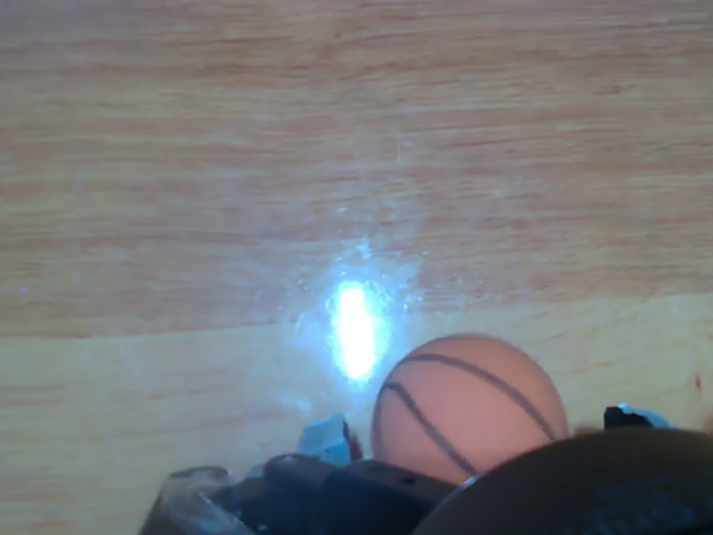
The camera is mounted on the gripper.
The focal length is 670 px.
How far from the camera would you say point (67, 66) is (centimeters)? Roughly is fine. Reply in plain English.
Along the camera's viewing axis, point (67, 66) is 28 cm out.
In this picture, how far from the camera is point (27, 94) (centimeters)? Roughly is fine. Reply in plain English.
In this image, the depth of point (27, 94) is roughly 27 cm.
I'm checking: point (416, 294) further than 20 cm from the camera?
yes
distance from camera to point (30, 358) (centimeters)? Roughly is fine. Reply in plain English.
Measured from the camera, point (30, 358) is 25 cm away.
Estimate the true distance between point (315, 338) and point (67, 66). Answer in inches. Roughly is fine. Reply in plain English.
The segment joining point (315, 338) and point (67, 66) has a length of 6 in.
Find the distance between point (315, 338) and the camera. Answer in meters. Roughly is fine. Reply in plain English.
Point (315, 338) sits 0.25 m from the camera.
